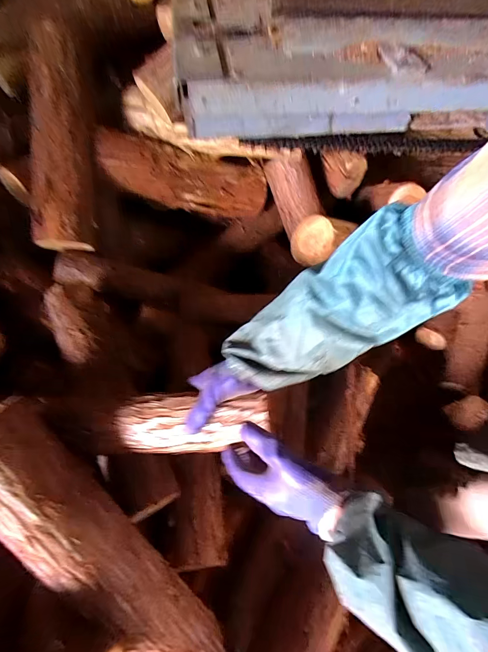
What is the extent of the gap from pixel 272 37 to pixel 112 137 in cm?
51.9

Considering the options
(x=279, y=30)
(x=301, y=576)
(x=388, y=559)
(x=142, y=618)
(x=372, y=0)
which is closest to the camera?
(x=388, y=559)

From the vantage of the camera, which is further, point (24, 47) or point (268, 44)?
point (24, 47)

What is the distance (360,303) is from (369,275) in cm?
2.9

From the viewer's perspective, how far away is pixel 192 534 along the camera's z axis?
0.547 meters

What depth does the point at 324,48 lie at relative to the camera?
442 millimetres

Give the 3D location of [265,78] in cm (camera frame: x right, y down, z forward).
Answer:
(2.8, -32.0, 41.1)

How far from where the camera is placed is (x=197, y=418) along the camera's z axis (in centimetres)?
43.2

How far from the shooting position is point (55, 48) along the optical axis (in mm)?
729

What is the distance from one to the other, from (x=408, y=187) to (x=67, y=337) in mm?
1046

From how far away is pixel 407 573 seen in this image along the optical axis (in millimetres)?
256

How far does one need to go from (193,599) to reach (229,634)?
15.3 centimetres

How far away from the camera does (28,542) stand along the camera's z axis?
373 millimetres

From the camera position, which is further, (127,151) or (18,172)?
(18,172)

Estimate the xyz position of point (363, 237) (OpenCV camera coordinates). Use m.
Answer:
(0.109, -0.080, 0.290)

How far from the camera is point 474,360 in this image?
3.473 ft

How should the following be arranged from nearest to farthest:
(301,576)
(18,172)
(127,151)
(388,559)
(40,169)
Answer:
1. (388,559)
2. (301,576)
3. (40,169)
4. (127,151)
5. (18,172)

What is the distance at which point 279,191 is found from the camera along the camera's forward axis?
39.65 inches

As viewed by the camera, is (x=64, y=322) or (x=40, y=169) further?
(x=40, y=169)

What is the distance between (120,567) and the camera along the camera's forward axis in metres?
0.413

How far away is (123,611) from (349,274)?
496 mm

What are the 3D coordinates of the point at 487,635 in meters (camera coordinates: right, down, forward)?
(0.161, 0.205, 0.211)

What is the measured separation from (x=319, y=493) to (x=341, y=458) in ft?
1.562
